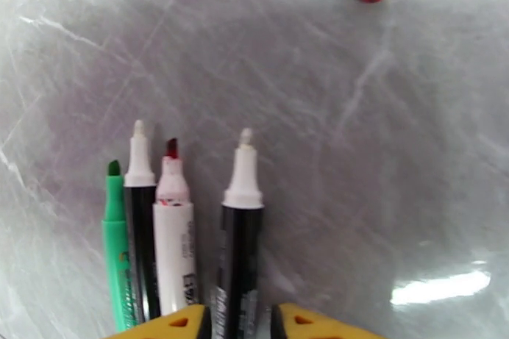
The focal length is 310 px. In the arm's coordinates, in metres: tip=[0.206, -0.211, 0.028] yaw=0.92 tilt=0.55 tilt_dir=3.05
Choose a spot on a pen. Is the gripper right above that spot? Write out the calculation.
Pen: pixel (243, 206)
Spot straight below the gripper: (261, 297)
Gap right in the picture ≈ -0.005 m
Gap up in the picture ≈ 0.035 m
Picture right, in the arm's axes = (cos(yaw), sin(yaw)) = (cos(0.92), sin(0.92)) = (0.606, 0.796)
Picture up, in the arm's axes = (-sin(yaw), cos(yaw)) = (-0.796, 0.606)
Move = gap right × picture right + gap up × picture up = -0.005 × (0.606, 0.796) + 0.035 × (-0.796, 0.606) = (-0.031, 0.017) m
Target = tip + move = (0.206, -0.211) + (-0.031, 0.017) = (0.175, -0.194) m
Distance to move = √((-0.031)² + 0.017²) = 0.035 m
Lined up (within 0.02 m)? 0.035 ≥ 0.02, so no
